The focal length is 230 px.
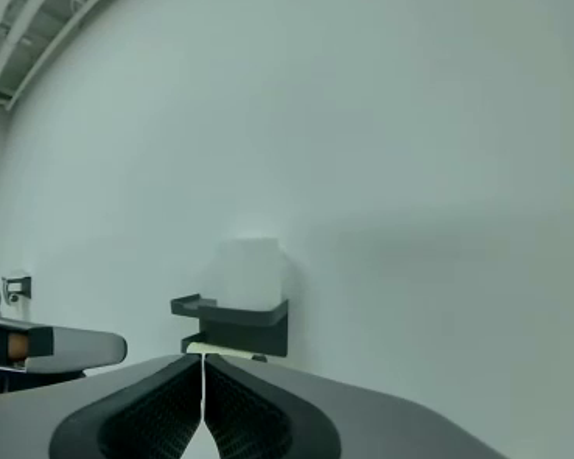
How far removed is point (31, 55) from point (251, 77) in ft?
6.97

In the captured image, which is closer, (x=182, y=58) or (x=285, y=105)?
(x=285, y=105)

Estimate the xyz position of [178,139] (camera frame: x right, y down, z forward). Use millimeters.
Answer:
(-224, -200, 449)

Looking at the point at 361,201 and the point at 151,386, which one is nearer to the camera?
the point at 151,386

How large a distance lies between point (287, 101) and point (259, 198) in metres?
0.18

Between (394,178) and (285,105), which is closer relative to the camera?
(394,178)

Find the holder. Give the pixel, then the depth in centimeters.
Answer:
(237, 321), 29.1 centimeters

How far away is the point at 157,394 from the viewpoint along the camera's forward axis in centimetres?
5.8

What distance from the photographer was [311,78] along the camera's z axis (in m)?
0.39

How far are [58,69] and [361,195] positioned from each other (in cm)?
159.2

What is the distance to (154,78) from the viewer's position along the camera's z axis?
494mm

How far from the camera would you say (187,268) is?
41.3cm

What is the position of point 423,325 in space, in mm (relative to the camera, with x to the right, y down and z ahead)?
(198, 130, 317)

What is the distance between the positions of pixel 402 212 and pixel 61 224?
3.053 ft

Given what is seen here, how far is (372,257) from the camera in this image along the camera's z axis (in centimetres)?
34.5

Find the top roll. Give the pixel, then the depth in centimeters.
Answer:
(248, 265), 31.1 centimeters

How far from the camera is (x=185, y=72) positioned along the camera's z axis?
0.47m

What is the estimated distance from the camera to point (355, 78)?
373mm

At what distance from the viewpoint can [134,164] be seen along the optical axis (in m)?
0.48
